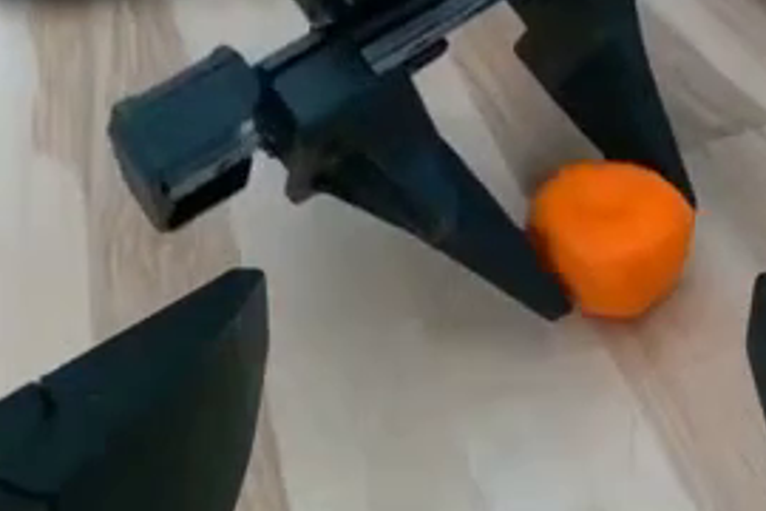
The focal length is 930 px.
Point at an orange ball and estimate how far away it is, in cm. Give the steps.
Pixel: (608, 214)
Edge pixels: (563, 167), (664, 294)
Span in the image = sqrt((664 - 563)^2 + (294 - 167)^2) = 162 px
True span: about 4.0 cm
Distance from the camera = focal length * true span / span in the image = 930 * 4.0 / 162 = 23.0 cm
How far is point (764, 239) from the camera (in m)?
0.26
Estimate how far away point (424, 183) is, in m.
0.22
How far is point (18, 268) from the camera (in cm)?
28.8
